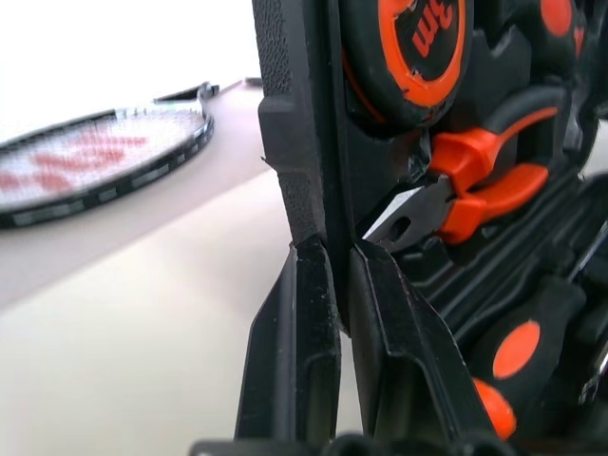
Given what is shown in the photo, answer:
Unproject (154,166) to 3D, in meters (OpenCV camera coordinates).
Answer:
(-0.123, -0.051, 0.304)

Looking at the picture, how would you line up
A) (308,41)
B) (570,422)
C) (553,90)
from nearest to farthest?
(308,41) < (570,422) < (553,90)

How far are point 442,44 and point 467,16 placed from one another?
0.053ft

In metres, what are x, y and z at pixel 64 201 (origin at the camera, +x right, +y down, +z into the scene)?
(-0.170, -0.020, 0.262)

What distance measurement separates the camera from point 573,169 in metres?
0.175

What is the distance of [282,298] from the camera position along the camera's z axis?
7.1cm

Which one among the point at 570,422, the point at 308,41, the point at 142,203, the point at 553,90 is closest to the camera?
the point at 308,41

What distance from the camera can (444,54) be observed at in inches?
3.92

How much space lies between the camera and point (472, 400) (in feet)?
0.187

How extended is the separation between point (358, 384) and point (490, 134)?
99mm

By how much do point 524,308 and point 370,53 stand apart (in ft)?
0.328

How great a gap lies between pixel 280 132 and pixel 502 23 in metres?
0.092

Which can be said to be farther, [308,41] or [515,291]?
[515,291]

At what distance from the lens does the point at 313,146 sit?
8.3 cm

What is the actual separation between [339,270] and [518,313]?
0.234ft

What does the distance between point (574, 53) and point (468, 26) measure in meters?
0.077

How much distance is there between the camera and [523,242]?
146mm

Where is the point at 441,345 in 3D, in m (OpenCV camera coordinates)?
(0.023, 0.020, 0.063)

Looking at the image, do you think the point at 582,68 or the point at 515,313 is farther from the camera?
the point at 582,68

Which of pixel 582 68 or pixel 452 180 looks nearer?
pixel 452 180

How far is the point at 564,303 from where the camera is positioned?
13.3cm

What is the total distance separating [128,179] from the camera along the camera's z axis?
0.289 m

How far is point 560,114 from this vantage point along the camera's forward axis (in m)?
0.152
